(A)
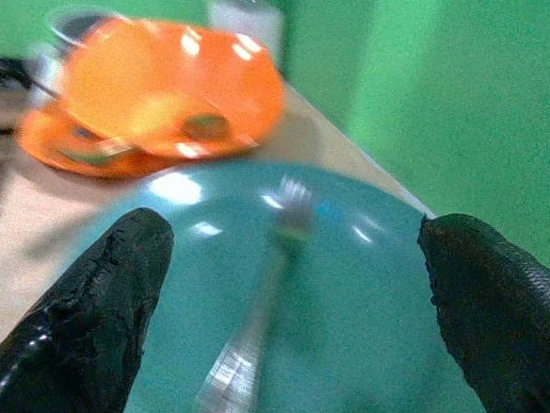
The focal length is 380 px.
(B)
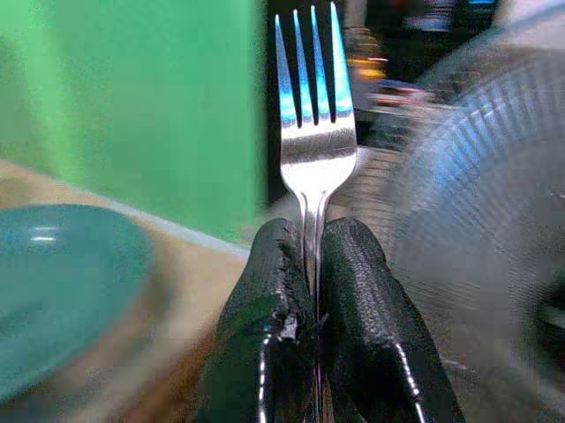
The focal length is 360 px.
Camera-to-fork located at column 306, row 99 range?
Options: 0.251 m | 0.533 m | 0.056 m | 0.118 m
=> 0.118 m
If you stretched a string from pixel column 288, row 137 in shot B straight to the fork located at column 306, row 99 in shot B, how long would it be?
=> 0.019 m
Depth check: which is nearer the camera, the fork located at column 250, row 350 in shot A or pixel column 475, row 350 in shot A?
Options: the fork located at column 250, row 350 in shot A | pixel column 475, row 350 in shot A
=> pixel column 475, row 350 in shot A
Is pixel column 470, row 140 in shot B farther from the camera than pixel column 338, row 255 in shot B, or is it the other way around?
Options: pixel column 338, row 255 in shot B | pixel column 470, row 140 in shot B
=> pixel column 470, row 140 in shot B
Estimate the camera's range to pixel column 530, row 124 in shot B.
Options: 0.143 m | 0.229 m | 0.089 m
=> 0.229 m
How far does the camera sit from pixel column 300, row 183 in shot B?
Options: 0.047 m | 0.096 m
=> 0.096 m
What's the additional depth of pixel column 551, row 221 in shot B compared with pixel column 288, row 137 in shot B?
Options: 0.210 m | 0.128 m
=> 0.128 m
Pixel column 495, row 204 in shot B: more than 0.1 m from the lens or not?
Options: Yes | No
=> Yes
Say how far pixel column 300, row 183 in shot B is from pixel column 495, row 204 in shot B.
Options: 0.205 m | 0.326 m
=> 0.205 m
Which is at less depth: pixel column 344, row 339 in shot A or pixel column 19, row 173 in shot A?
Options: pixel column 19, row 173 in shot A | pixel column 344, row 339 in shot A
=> pixel column 344, row 339 in shot A
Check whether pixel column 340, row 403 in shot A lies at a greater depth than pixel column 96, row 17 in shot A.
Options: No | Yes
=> No
